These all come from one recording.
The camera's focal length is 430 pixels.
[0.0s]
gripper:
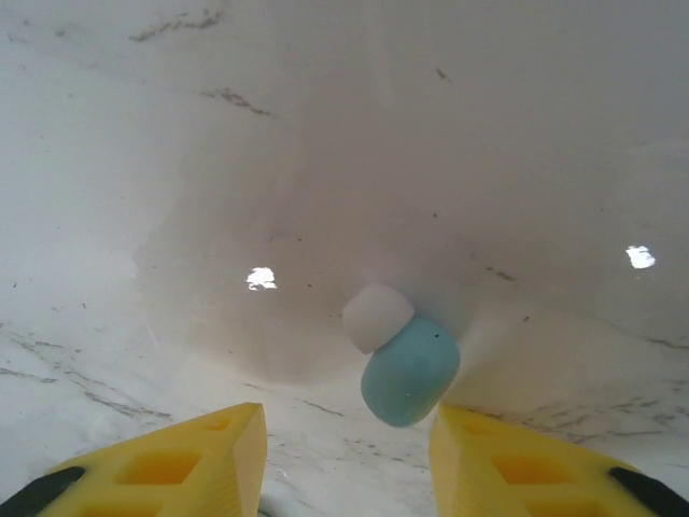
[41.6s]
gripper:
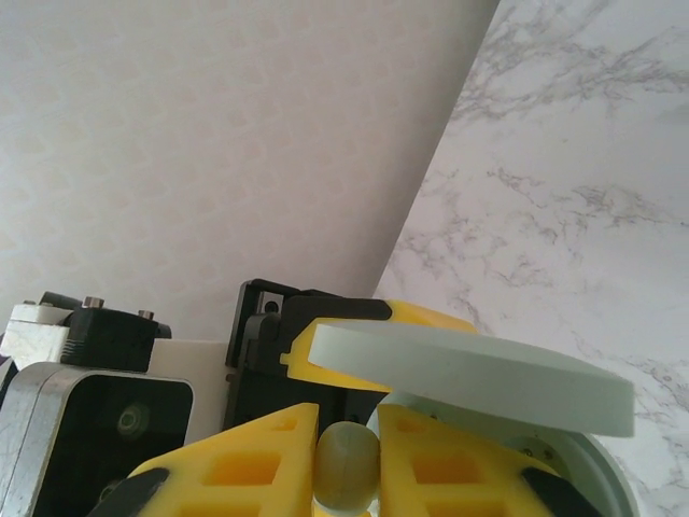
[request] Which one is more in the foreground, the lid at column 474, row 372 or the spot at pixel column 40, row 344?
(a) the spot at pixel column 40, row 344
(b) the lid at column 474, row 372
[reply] b
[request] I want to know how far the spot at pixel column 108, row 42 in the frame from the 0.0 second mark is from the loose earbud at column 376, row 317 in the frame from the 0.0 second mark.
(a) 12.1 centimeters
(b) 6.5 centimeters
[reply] b
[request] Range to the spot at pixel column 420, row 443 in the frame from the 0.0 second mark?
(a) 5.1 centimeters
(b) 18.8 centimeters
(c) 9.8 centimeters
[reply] c
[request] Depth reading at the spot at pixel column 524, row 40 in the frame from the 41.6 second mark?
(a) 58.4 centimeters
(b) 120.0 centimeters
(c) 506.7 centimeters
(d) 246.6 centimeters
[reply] a
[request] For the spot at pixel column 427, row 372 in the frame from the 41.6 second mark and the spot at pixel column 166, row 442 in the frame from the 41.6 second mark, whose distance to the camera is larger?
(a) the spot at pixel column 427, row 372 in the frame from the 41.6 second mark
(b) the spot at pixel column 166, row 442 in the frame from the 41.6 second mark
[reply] b
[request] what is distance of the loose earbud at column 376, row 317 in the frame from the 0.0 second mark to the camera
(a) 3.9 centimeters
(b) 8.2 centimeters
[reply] b
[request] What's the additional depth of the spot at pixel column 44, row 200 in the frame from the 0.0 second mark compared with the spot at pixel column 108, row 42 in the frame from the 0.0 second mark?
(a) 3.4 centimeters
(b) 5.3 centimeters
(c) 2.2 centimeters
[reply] c
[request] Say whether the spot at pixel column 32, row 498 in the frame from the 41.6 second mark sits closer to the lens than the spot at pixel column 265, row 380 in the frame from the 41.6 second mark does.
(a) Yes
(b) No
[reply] a
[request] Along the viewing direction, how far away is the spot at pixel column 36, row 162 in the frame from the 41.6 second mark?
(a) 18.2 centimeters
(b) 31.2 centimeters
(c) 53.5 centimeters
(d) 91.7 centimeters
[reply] c
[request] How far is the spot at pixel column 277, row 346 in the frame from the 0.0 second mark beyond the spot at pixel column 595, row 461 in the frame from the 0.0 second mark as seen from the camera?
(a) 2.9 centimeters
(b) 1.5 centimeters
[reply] a
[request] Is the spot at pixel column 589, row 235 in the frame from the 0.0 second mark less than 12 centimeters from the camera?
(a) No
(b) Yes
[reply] b
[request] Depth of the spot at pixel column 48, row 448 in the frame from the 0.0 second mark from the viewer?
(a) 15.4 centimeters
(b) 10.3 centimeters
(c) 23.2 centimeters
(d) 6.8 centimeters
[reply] a
